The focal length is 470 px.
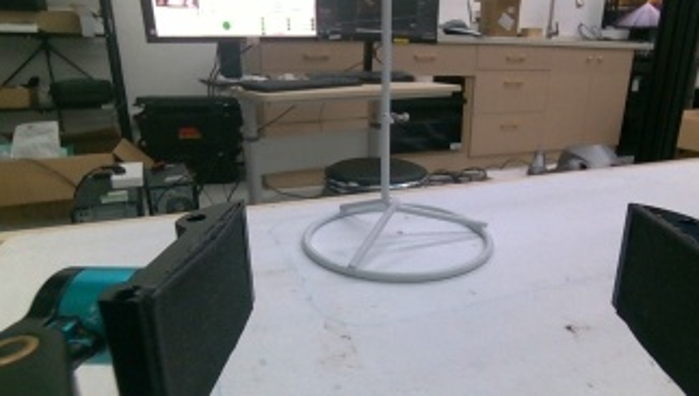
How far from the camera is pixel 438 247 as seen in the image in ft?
1.119

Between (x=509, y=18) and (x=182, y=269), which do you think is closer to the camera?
(x=182, y=269)

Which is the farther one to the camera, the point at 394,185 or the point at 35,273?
the point at 394,185

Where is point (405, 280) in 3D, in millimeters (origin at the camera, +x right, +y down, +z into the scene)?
(36, 51, 290)

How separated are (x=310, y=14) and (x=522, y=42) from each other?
1.229 meters

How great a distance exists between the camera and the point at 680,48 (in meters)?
1.053

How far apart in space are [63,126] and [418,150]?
2027mm

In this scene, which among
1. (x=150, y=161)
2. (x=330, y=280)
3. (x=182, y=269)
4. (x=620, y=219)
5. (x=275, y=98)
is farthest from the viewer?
(x=150, y=161)

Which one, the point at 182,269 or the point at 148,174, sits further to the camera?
the point at 148,174

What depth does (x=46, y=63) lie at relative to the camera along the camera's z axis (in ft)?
9.208

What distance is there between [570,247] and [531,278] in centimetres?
6.5

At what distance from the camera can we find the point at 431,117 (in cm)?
233.3

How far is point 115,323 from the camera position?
65 mm

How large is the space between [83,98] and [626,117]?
317.4 centimetres

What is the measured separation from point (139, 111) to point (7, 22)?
0.718m

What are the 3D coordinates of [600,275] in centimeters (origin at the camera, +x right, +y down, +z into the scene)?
(16.4, 5.1, 29.2)

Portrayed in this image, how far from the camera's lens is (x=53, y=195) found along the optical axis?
229.2 centimetres

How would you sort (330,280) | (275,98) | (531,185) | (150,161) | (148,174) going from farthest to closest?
1. (150,161)
2. (148,174)
3. (275,98)
4. (531,185)
5. (330,280)

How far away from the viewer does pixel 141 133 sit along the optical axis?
2667 mm

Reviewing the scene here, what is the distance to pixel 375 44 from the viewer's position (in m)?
2.076

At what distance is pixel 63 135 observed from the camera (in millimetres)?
2529

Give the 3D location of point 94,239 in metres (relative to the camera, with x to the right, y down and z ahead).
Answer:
(-0.192, 0.031, 0.369)

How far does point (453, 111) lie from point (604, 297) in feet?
7.171
